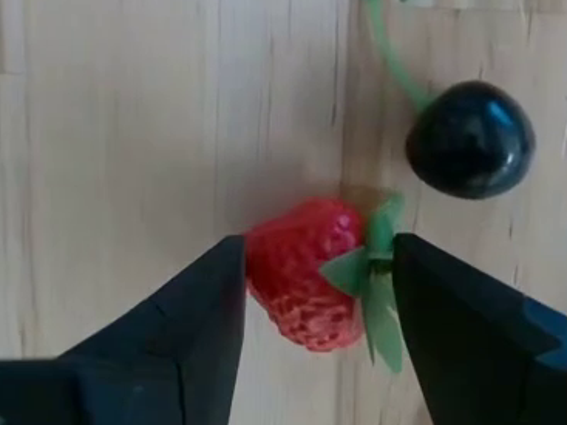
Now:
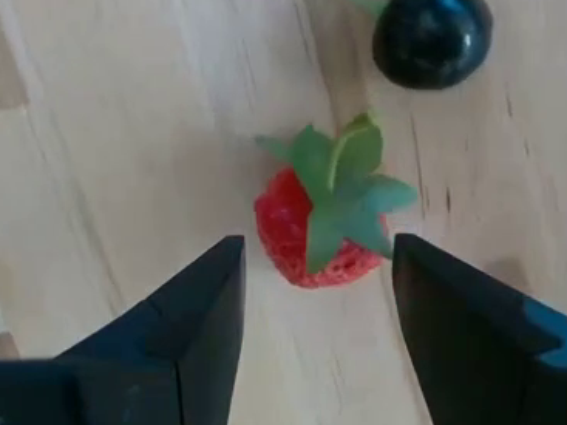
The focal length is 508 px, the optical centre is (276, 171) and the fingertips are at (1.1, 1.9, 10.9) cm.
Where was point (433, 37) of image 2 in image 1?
[474, 144]
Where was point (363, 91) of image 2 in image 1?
[377, 174]
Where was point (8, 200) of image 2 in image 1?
out of view
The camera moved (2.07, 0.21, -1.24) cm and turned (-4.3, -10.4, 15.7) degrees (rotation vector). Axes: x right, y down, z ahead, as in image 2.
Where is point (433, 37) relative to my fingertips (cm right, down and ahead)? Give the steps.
In image 1: (474, 144)
Lens distortion: small
Without the rotation = (474, 144) rotated by (4.3, 10.4, -15.7) degrees = (569, 30)
Parallax in x = 569 - 433 = 136 px
Pixels from centre = 569 - 276 = 293 px
Depth = (focal length * move right - pixels from centre * move ahead) / parallax = (508 * 2.07 - 293 * (-1.24)) / 136 = (1051.56 - (-363.32)) / 136 = 1414.88 / 136 = 10.4 cm
Right of the camera = (x - centre x) * depth / focal length = (433 - 276) * 10.4 / 508 = 3.2 cm
Down from the camera = (y - centre y) * depth / focal length = (37 - 171) * 10.4 / 508 = -2.7 cm
From the fingertips = (right, down, depth) - fingertips = (3.2, -2.7, 10.4) - (1.1, 1.9, 10.9) = (2.1, -4.6, -0.5) cm
Is that point where the fingertips would close? no
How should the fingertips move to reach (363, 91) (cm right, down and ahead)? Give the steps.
In image 1: (377, 174)
Lens distortion: small
Without the rotation = (377, 174) rotated by (4.3, 10.4, -15.7) degrees = (469, 93)
Parallax in x = 469 - 363 = 106 px
Pixels from centre = 469 - 276 = 193 px
Depth = (focal length * move right - pixels from centre * move ahead) / parallax = (508 * 2.07 - 193 * (-1.24)) / 106 = (1051.56 - (-239.32)) / 106 = 1290.88 / 106 = 12.2 cm
Right of the camera = (x - centre x) * depth / focal length = (363 - 276) * 12.2 / 508 = 2.1 cm
Down from the camera = (y - centre y) * depth / focal length = (91 - 171) * 12.2 / 508 = -1.9 cm
From the fingertips = (right, down, depth) - fingertips = (2.1, -1.9, 12.2) - (1.1, 1.9, 10.9) = (1.0, -3.8, 1.3) cm
Is that point where the fingertips would close? no
